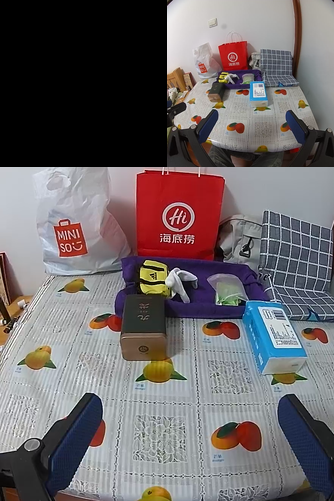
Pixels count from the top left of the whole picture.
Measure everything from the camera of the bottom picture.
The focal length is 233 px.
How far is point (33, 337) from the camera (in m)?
0.42
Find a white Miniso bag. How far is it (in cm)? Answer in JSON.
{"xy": [77, 220], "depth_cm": 45.8}
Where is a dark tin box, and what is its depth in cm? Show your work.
Location: (143, 327)
Endpoints: (121, 327), (166, 327)
Size in pixels = 166 - 121 = 45 px
True size: about 7.8 cm
Depth = focal length * true size / size in pixels = 233 * 7.8 / 45 = 40.4 cm
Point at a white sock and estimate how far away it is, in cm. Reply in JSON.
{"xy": [174, 278], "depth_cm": 50.3}
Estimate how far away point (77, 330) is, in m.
0.46
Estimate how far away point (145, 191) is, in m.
0.51
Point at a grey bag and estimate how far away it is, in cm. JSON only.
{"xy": [241, 239], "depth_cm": 63.9}
